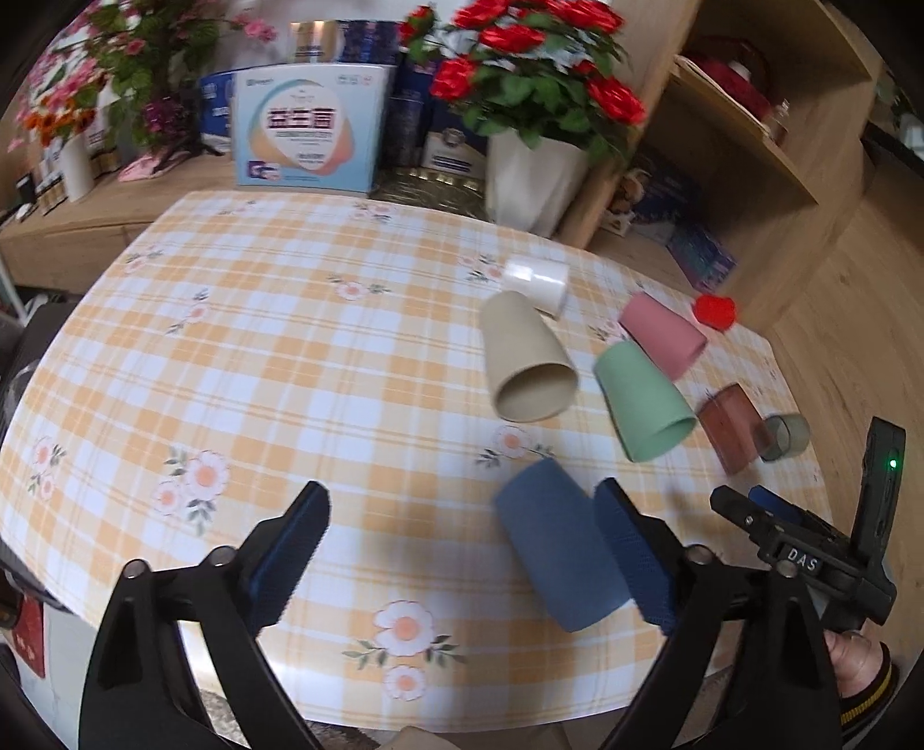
Q: How long is the beige cup near (547,394), as best you can tell?
A: 0.117 m
Q: The beige cup near (547,394) — how wide is it in reality?
A: 0.062 m
Q: The flower vase near (531,186) from the blue cup near (547,514), distance?
A: 0.455 m
Q: Give me the direct distance from the light green cup near (652,417) to the beige cup near (547,394).
A: 0.094 m
Q: What's the camera depth reading for the flower vase near (531,186)?
A: 0.459 m
